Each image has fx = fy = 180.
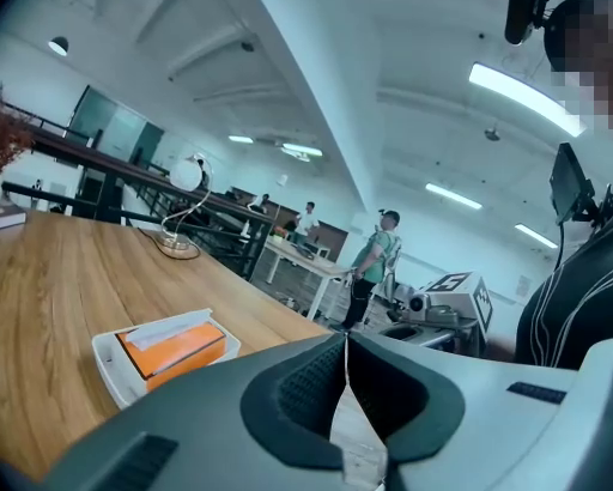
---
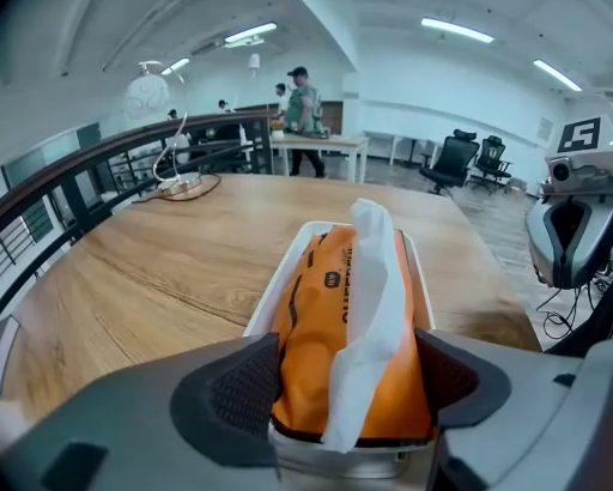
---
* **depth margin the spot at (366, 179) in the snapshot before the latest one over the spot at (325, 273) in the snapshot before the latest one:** 1.90 metres
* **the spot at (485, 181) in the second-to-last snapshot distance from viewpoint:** 2.63 metres
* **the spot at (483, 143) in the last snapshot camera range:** 2.54 metres
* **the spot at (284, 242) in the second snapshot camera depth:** 0.29 metres
